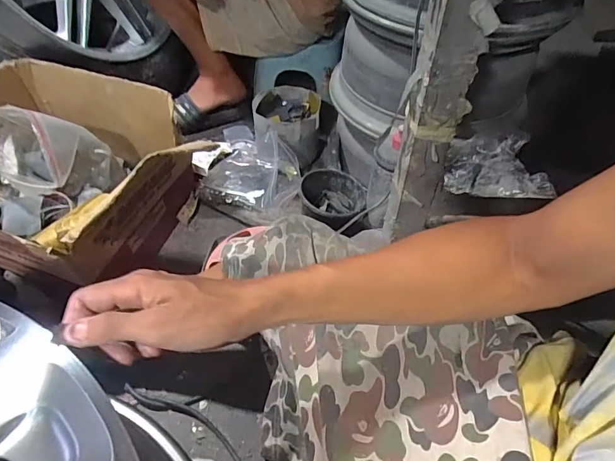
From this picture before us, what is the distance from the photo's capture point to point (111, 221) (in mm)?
655

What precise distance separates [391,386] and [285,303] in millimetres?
153

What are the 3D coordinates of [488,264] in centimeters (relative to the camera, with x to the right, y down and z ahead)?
(14.6, 2.7, 33.2)

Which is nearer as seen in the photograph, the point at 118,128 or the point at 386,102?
the point at 386,102

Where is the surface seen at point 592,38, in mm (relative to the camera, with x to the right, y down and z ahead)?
(831, -558, 1205)

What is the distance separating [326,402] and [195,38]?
3.074ft

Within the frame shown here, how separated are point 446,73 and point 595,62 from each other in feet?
3.640

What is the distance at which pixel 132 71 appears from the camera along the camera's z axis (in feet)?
3.214

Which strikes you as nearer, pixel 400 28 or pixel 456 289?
pixel 456 289

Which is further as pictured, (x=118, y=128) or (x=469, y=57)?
(x=118, y=128)

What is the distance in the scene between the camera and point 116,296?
307 mm

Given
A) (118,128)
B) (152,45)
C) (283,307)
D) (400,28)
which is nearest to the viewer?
(283,307)

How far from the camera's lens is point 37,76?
0.809 m

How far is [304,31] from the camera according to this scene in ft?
3.095

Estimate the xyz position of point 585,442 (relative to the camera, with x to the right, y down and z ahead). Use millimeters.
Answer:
(191, 146, 281)

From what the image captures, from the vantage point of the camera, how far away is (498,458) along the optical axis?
324 mm

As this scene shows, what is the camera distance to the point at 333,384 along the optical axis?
15.87 inches

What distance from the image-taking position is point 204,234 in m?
0.847

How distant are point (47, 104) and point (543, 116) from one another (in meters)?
1.389

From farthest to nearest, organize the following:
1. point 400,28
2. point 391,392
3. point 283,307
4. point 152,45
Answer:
point 152,45, point 400,28, point 391,392, point 283,307

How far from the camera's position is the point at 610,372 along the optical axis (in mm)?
289

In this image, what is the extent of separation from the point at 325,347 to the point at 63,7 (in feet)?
3.098

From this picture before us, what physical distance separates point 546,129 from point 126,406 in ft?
4.744
